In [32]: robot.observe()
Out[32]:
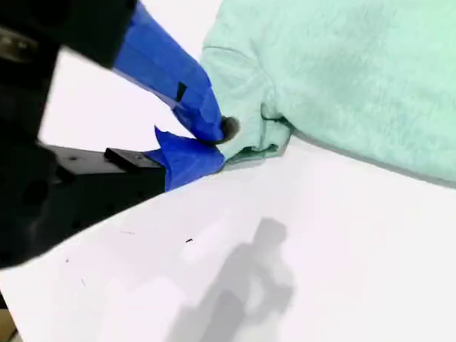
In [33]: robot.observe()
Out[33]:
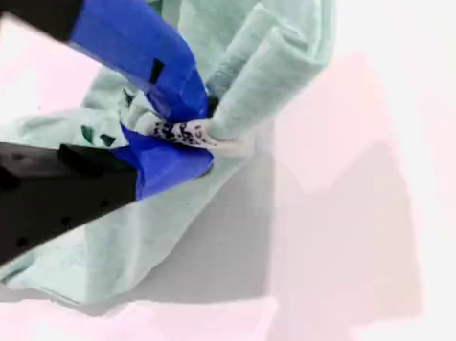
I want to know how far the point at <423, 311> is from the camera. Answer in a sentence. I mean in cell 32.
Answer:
The camera sees the point at <423, 311> at a depth of 12.8 cm.
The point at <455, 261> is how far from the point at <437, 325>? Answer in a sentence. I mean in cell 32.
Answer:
Measured point to point, the point at <437, 325> and the point at <455, 261> are 2.9 cm apart.
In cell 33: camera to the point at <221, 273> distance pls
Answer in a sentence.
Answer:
The camera is separated from the point at <221, 273> by 19.8 cm.
